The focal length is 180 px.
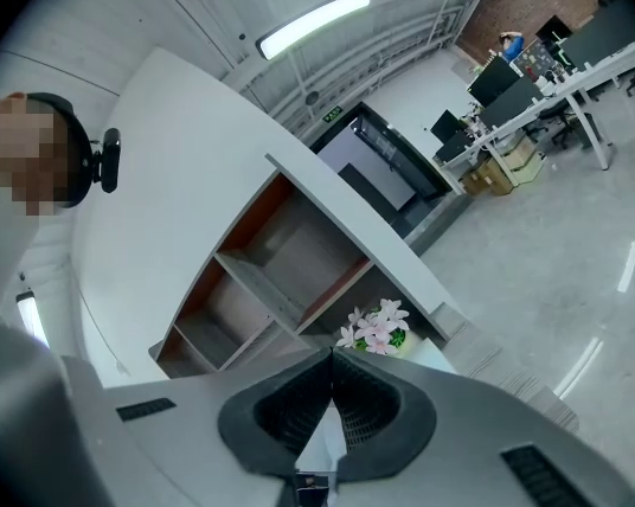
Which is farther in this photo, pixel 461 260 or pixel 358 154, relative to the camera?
pixel 358 154

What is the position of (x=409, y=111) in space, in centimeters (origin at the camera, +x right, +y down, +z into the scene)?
(170.1, -278.2, 269.6)

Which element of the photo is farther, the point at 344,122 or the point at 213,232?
the point at 344,122

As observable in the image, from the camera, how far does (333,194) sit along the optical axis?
47.7cm

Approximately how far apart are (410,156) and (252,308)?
3.712 meters

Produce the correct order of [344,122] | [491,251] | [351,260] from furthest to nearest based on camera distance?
[344,122] → [491,251] → [351,260]

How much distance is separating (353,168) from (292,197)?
3.468 metres

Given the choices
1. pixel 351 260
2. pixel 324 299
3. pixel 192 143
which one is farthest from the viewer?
pixel 192 143

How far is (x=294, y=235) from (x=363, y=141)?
12.709ft

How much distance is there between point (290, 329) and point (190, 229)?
1.646 ft

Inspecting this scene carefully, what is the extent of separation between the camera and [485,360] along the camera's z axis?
22.2 cm

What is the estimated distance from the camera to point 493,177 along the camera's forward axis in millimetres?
1608

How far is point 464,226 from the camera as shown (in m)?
2.127

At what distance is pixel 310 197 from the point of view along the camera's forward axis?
0.359m

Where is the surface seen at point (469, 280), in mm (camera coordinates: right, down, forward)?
(1475, 248, 1374)

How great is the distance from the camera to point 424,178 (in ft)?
9.908

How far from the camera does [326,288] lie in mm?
506

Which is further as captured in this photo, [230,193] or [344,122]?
[344,122]

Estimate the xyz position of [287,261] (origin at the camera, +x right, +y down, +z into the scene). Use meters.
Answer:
(-0.088, 0.022, 0.517)

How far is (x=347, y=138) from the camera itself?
11.277ft

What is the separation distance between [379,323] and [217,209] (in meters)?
0.578

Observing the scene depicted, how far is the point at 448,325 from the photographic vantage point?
1.209 ft

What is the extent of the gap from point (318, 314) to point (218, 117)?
724mm
